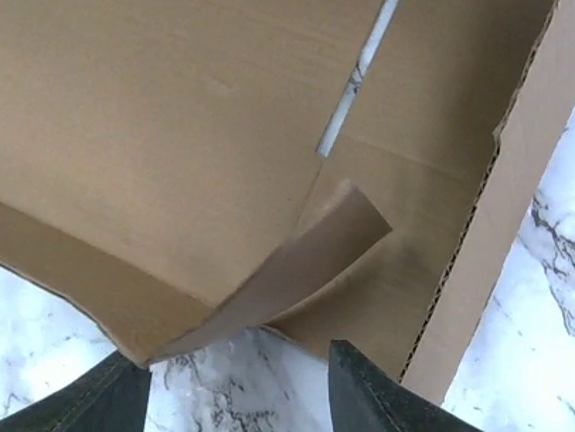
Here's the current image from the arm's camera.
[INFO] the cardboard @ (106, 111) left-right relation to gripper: left
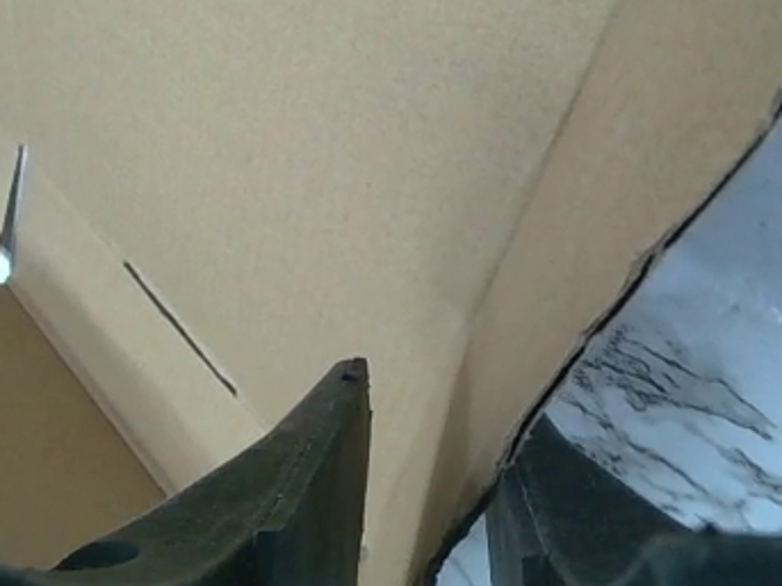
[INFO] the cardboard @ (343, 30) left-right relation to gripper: left
